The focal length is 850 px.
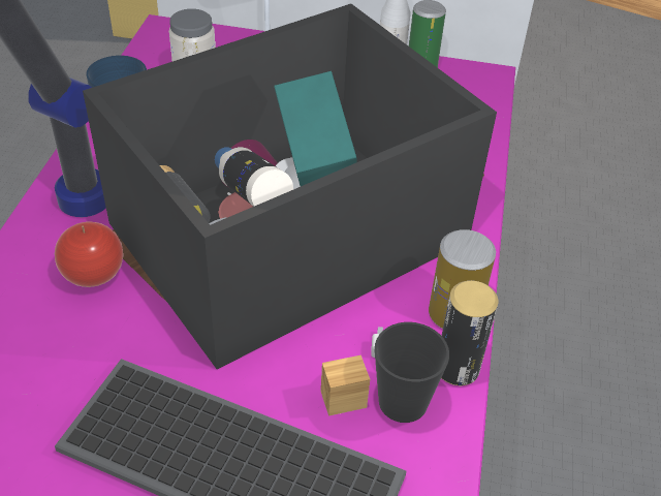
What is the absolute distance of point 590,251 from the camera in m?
2.495

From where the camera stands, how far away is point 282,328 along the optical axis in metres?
1.043

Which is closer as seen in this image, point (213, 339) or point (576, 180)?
point (213, 339)

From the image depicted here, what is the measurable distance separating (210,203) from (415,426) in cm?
45.1

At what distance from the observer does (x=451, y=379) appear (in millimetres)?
1003

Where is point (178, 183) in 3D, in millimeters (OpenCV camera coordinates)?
(-195, -83, 1091)

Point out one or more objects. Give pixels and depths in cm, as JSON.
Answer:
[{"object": "bottle", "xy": [251, 175], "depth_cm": 96.0}, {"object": "keyboard", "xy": [211, 444], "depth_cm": 92.4}, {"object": "box", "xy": [315, 126], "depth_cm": 101.0}, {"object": "can", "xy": [460, 266], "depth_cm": 98.6}]

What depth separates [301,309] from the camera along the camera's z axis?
3.418 ft

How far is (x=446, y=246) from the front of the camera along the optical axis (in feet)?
3.295

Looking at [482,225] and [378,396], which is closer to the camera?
[378,396]

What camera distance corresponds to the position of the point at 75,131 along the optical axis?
3.626ft

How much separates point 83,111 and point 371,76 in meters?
0.396

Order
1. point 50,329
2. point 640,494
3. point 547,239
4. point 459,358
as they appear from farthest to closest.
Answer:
point 547,239 > point 640,494 > point 50,329 > point 459,358

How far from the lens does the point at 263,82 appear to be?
1.173 m

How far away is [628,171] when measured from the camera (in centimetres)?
276.4

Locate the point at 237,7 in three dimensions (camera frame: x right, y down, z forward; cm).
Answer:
(-17.7, -45.4, 161.2)

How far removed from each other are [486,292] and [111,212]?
52.2 centimetres

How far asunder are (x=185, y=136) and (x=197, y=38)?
0.677 ft
